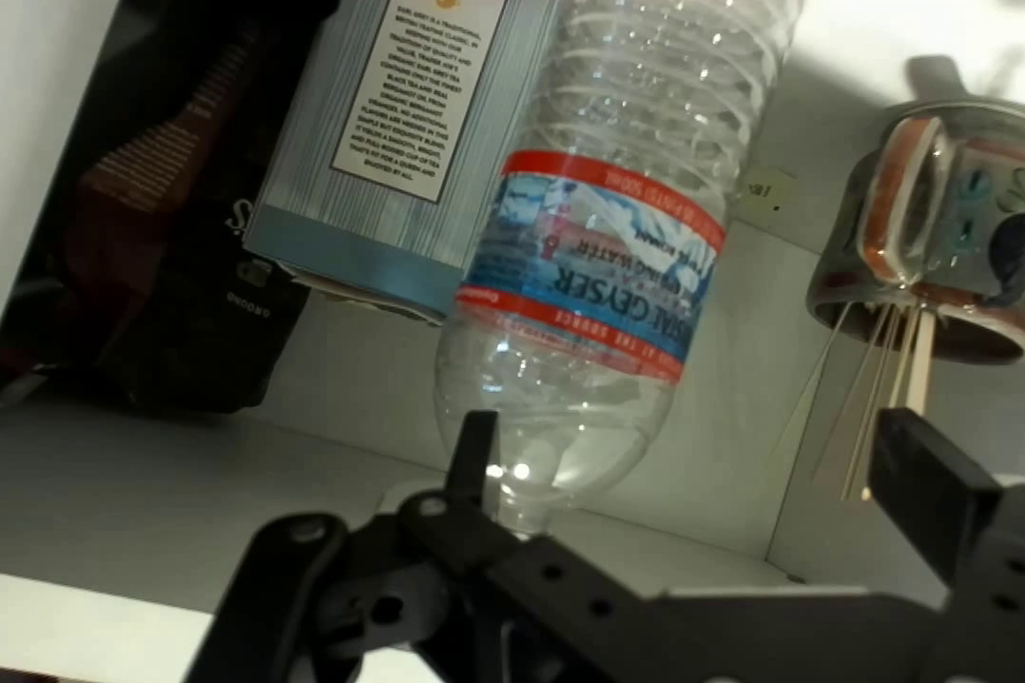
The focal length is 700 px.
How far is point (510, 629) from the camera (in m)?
0.093
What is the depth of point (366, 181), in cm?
24.4
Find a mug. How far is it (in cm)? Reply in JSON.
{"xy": [1011, 216], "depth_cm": 23.0}
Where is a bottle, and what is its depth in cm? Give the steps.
Position in the image: (602, 256)
Edges: (491, 210), (710, 282)
Size in the image = √((710 - 491)² + (282 - 210)²) = 231 px
True size ≈ 5.7 cm
Depth = focal length · true size / size in the image = 700 · 5.7 / 231 = 17.3 cm
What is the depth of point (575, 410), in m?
0.163
